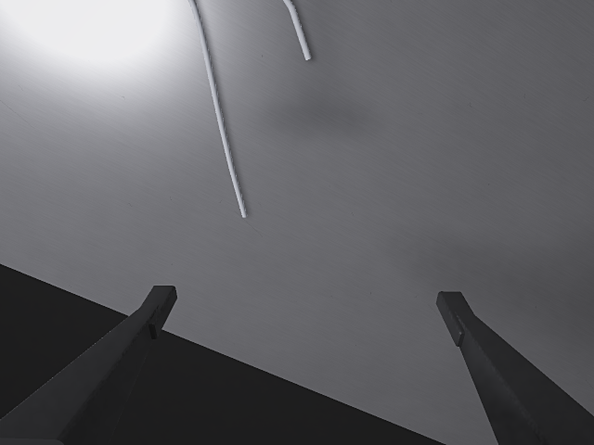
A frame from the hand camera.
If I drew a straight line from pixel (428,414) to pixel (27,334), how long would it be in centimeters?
168.1 cm.
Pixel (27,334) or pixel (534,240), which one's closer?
Pixel (534,240).
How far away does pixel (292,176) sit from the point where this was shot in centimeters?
28.6 cm.
